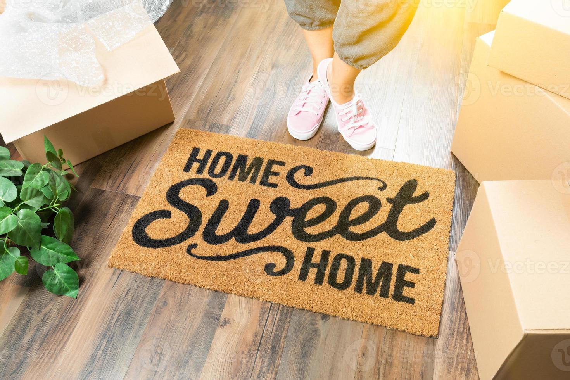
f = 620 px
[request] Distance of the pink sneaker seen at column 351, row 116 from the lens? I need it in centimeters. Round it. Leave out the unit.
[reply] 148
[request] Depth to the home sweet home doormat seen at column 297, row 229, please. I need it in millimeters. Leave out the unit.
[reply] 1329
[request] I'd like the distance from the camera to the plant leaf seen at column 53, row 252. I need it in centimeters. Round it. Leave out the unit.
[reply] 122
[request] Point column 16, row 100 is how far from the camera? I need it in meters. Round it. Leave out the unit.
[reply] 1.28
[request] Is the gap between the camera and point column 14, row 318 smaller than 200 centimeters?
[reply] yep
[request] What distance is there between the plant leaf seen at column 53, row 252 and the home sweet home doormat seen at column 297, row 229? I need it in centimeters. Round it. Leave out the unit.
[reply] 50
